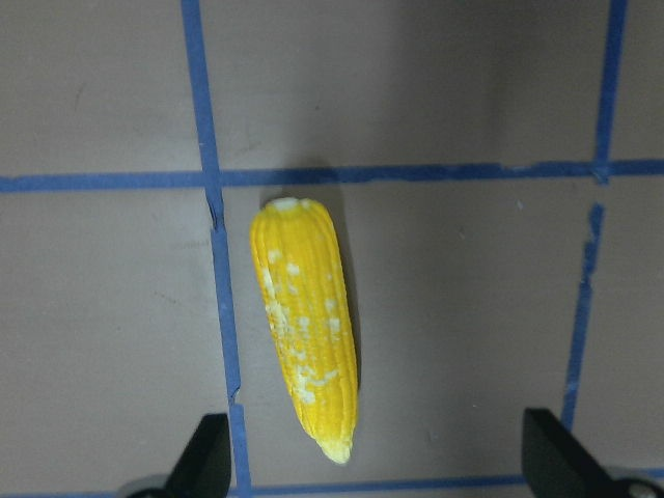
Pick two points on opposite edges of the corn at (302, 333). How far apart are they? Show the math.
Physical span ≈ 4.9 cm
Endpoints: (273, 339), (349, 324)
Span in the image = sqrt((349 - 273)^2 + (339 - 324)^2) = 77 px
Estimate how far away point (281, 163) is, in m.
0.294
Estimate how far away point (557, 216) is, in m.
0.310
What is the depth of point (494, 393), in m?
0.356
